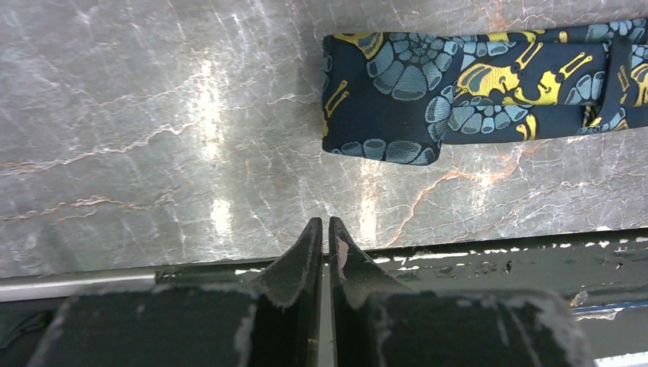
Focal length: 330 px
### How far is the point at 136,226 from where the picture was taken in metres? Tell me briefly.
Depth: 0.185 m.

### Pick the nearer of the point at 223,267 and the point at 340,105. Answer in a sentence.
The nearer one is the point at 340,105.

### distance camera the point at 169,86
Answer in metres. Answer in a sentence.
That's 0.165 m.

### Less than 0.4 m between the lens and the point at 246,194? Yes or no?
yes

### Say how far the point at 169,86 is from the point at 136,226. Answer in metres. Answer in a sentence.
It's about 0.081 m.

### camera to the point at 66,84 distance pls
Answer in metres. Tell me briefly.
About 0.157 m.

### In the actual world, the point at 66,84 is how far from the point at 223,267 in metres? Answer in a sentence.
The distance is about 0.125 m.

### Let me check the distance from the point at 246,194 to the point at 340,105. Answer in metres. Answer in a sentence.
That's roughly 0.083 m.

